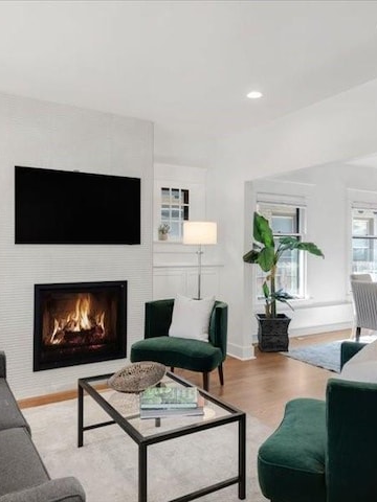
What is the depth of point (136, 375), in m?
2.637
